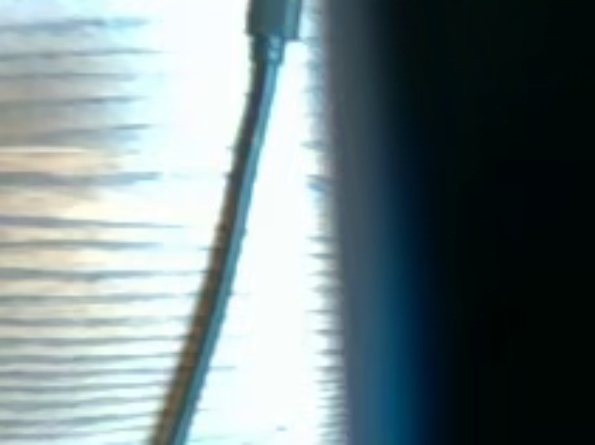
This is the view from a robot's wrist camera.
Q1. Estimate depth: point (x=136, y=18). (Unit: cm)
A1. 23.4 cm

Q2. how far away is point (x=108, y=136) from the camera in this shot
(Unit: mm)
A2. 235 mm

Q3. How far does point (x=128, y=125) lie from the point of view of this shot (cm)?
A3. 23.6 cm

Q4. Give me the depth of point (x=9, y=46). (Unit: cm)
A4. 22.9 cm

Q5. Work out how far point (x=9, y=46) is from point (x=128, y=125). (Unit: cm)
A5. 2.9 cm

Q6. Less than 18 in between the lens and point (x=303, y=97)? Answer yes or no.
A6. yes

